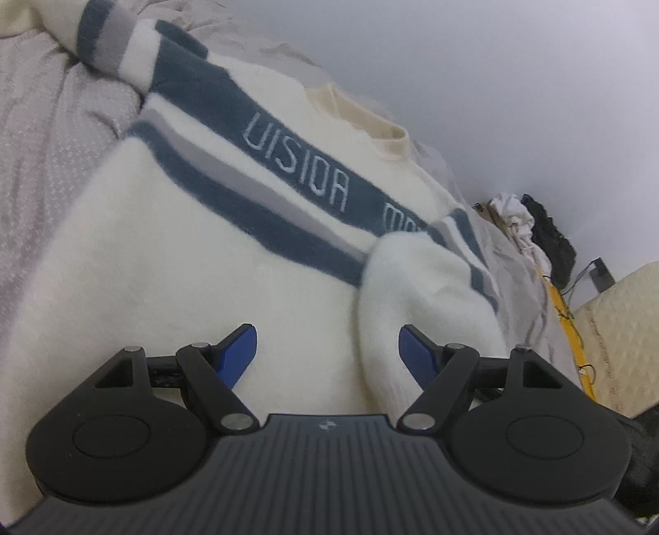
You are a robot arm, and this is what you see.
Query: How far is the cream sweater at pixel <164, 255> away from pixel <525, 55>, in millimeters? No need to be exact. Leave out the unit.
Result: 1297
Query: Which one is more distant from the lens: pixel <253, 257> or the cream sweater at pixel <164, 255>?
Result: pixel <253, 257>
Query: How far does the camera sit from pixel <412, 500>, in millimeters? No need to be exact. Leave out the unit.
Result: 38
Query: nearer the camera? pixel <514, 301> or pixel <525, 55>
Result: pixel <514, 301>
